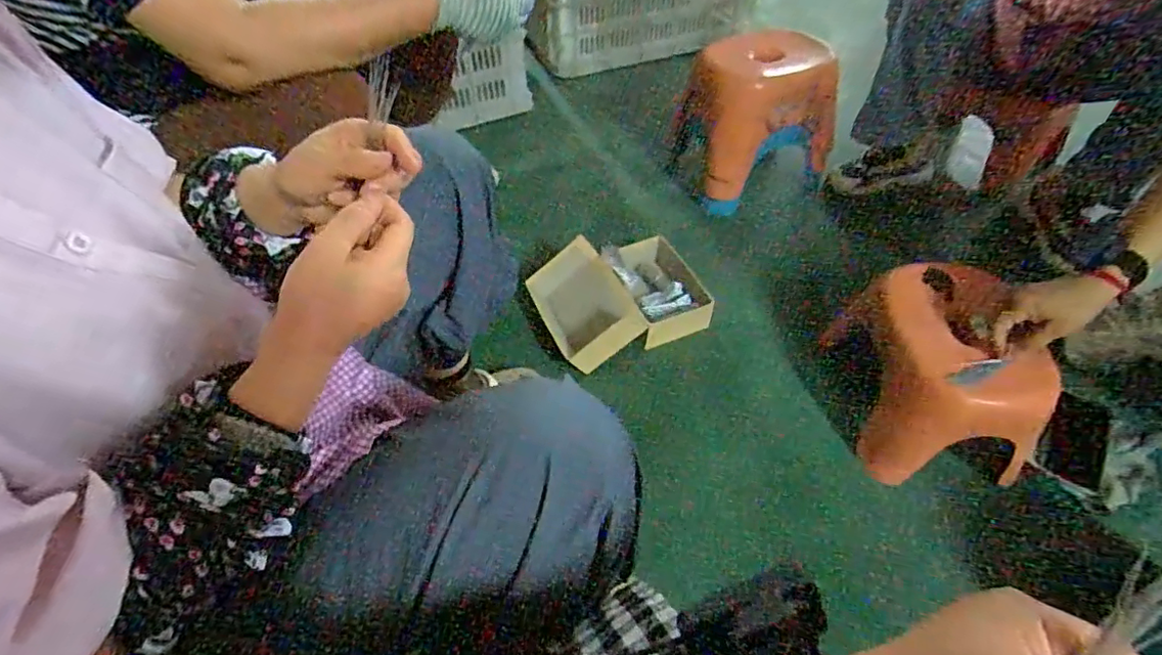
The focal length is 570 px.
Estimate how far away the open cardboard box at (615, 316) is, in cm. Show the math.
Endpoints: (544, 327), (692, 270)
Actual span ≈ 28.5 cm
Apparent span = √((692 - 544)² + (327 - 270)²) = 159 px
Distance from the camera = focal length · actual span / apparent span = 570 · 28.5 / 159 = 102.2 cm
